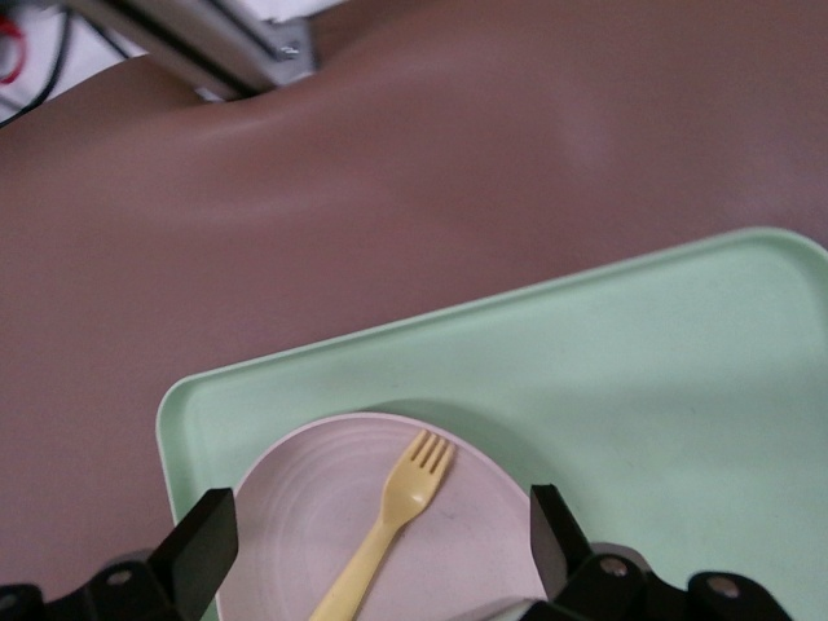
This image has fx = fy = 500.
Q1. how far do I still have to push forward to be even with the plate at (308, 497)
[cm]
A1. roughly 12.2 centimeters

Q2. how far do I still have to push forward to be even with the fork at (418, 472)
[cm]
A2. roughly 9.9 centimeters

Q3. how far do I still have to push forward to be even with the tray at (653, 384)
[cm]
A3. roughly 8.1 centimeters

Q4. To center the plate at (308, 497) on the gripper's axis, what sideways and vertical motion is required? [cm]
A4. left 5.2 centimeters, then down 6.3 centimeters

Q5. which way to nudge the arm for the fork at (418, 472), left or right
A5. right

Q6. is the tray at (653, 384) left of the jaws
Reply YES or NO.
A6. NO

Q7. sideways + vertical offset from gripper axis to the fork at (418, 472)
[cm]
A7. right 1.2 centimeters, then down 3.7 centimeters

